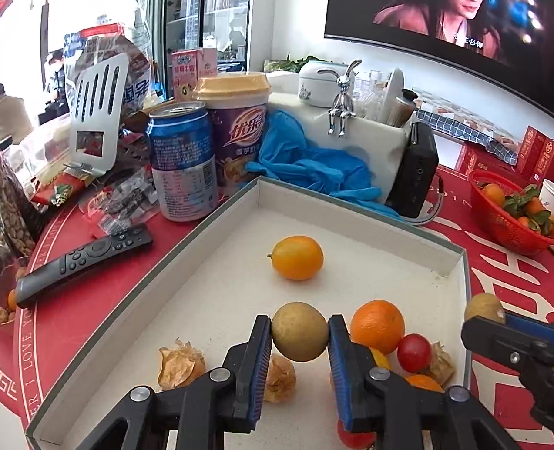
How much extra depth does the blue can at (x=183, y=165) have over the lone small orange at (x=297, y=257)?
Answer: ~37 millimeters
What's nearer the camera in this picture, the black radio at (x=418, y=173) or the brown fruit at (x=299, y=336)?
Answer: the brown fruit
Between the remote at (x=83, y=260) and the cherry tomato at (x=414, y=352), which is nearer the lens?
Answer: the cherry tomato
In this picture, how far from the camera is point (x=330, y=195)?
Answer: ~241 millimeters
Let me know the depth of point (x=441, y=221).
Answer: ~285 millimeters
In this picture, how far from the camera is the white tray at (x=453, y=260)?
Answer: ~198 millimeters
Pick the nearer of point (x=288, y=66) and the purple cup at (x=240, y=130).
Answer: the purple cup at (x=240, y=130)
